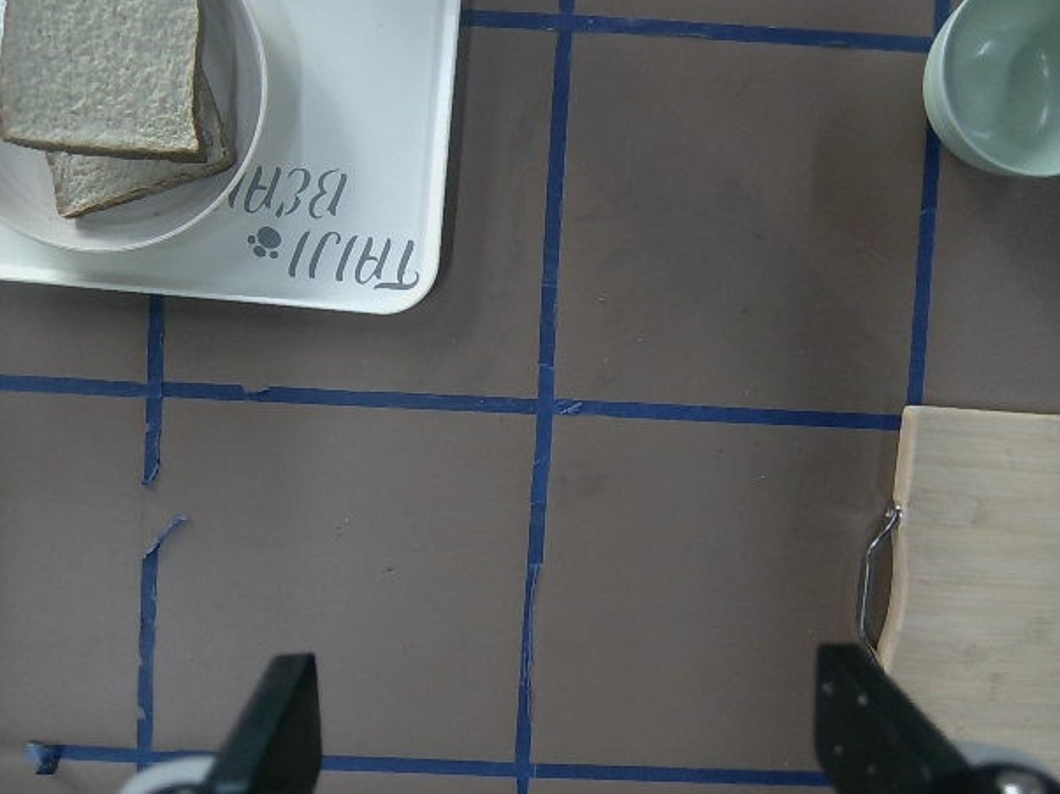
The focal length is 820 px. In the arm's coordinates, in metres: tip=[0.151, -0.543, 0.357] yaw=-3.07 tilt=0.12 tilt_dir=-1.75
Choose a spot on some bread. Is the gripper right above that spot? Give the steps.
Bread: pixel (101, 46)
Going straight down, the gripper lands at: (506, 464)
Error right in the picture ≈ -0.224 m
Error up in the picture ≈ 0.246 m
Picture right, in the arm's axes = (cos(yaw), sin(yaw)) = (cos(-3.07), sin(-3.07)) = (-0.997, -0.072)
Picture up, in the arm's axes = (-sin(yaw), cos(yaw)) = (0.072, -0.997)
Move = error right × picture right + error up × picture up = -0.224 × (-0.997, -0.072) + 0.246 × (0.072, -0.997) = (0.241, -0.229) m
New position = tip + move = (0.151, -0.543) + (0.241, -0.229) = (0.392, -0.772) m
Length of the move = √(0.241² + (-0.229)²) = 0.332 m
Lined up (within 0.02 m)? 0.332 ≥ 0.02, so no
